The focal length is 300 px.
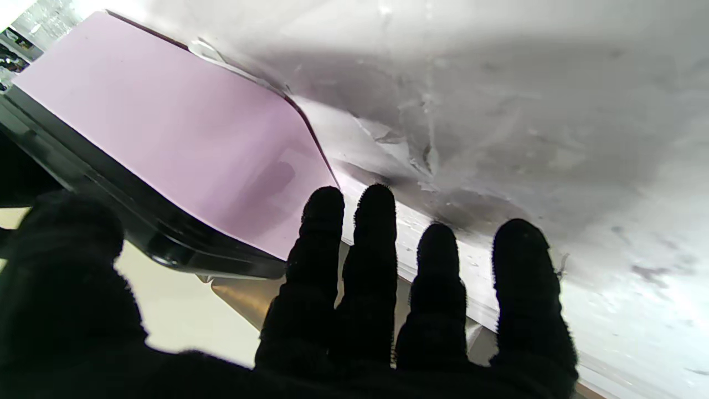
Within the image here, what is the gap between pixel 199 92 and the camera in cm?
12.3

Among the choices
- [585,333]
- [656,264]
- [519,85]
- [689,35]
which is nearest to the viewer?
[689,35]

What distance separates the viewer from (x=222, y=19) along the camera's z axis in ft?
0.347

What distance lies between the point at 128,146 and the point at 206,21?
5.6cm

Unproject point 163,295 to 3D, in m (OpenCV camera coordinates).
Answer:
(-0.340, 0.163, 0.544)

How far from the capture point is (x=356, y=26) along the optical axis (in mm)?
74

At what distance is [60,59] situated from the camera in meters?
0.143

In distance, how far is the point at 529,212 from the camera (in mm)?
100

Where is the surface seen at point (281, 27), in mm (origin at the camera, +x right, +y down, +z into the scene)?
(-21, -53, 91)

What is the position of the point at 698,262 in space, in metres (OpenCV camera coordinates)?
(0.088, 0.015, 0.074)

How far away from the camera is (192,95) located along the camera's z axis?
122mm

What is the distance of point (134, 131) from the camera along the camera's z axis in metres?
0.118

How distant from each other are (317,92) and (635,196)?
98 mm

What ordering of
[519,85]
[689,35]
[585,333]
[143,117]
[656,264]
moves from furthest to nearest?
[585,333] → [143,117] → [656,264] → [519,85] → [689,35]

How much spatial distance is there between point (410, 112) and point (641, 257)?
79 mm

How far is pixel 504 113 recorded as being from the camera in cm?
7.0

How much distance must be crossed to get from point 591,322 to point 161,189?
0.687 ft

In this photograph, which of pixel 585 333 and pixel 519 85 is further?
pixel 585 333

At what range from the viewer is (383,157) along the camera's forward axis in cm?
12.9

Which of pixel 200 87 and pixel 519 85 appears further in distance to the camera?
pixel 200 87

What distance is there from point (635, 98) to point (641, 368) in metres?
0.208

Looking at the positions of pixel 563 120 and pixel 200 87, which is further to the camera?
pixel 200 87

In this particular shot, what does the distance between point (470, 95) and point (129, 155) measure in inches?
4.74
